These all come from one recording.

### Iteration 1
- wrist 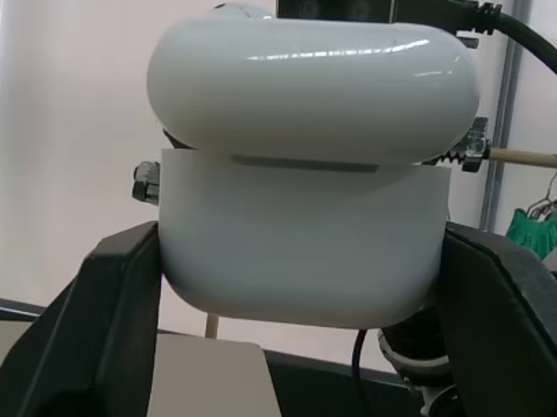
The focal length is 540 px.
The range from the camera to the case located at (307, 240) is 0.091 m.
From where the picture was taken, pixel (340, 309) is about 0.094 m away.
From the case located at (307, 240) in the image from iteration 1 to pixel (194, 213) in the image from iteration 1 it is 0.020 m.

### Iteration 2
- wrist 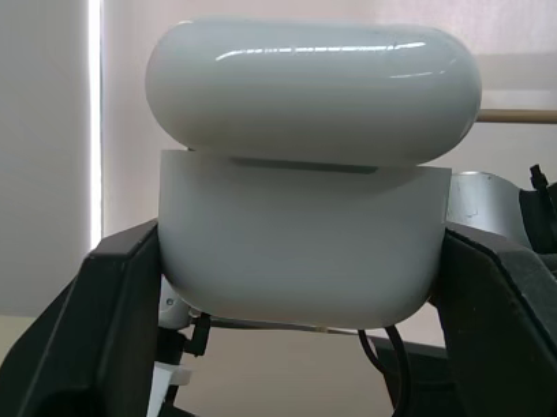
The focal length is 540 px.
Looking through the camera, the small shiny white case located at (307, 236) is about 0.091 m away.
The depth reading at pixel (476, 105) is 0.078 m.
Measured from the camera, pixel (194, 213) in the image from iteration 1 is 0.092 m away.

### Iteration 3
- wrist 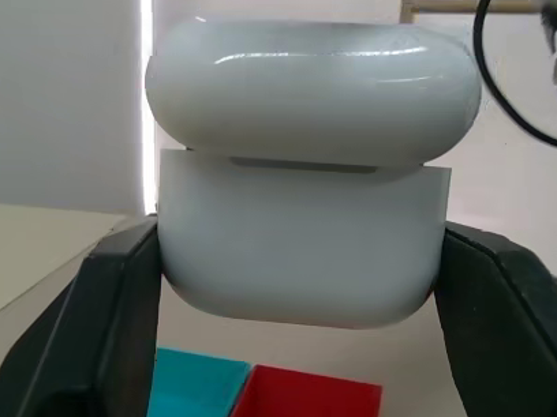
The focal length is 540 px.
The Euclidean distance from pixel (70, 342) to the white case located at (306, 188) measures 0.043 m.
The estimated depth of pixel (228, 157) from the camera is 0.087 m.
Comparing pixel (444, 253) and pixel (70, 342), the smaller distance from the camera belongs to pixel (70, 342).
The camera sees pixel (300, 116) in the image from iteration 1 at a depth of 0.077 m.
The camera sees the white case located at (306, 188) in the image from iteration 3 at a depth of 0.087 m.
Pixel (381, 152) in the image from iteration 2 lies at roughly 0.080 m from the camera.
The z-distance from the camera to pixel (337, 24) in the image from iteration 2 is 0.078 m.
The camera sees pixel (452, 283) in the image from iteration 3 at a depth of 0.092 m.
